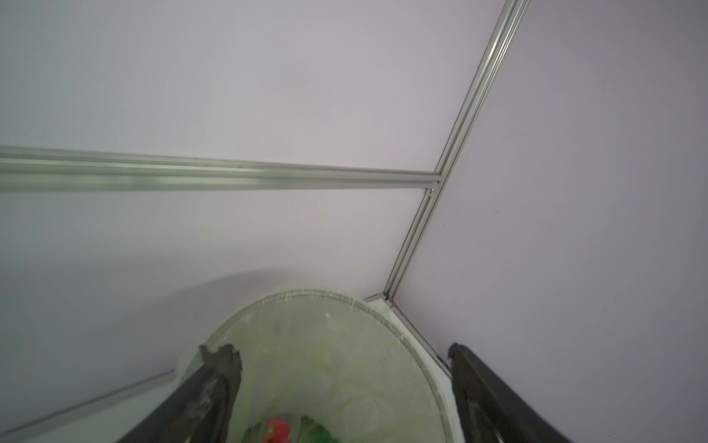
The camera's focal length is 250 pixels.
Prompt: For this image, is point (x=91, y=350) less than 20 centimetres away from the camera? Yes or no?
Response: no

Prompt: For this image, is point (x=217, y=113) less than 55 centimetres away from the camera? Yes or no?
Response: yes

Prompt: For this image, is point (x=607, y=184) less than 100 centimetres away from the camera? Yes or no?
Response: yes

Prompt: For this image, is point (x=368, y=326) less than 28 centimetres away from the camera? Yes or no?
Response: no

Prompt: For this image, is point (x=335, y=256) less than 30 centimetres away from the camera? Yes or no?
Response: no

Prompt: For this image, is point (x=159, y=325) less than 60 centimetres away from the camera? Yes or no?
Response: yes

